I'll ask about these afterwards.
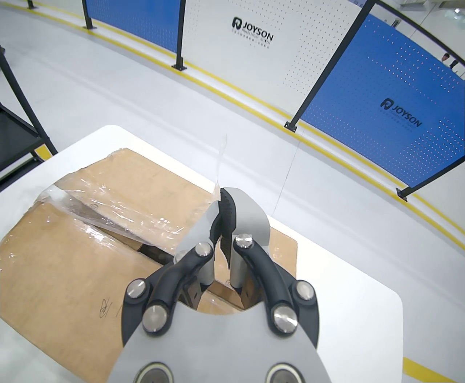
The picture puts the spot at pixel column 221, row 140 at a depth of 148 cm.
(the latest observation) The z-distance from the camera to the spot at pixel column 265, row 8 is 135 cm.
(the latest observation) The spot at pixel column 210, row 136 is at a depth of 146 cm.
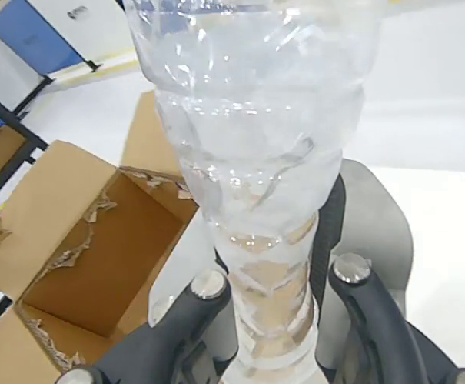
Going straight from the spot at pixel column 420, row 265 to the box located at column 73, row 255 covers 47 cm.
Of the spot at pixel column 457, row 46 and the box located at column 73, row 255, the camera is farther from the spot at pixel column 457, row 46.
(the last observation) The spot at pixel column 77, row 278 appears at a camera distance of 59 cm.
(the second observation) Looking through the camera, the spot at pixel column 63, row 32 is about 380 cm away.
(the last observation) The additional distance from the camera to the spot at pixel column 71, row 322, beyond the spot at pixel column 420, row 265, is 20 cm.
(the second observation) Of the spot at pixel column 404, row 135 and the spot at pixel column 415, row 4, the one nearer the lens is the spot at pixel column 404, row 135.
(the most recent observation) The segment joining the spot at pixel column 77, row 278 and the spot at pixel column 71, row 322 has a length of 6 cm.
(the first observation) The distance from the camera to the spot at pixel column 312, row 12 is 127 cm.
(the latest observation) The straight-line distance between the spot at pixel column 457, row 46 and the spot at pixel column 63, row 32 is 365 cm.
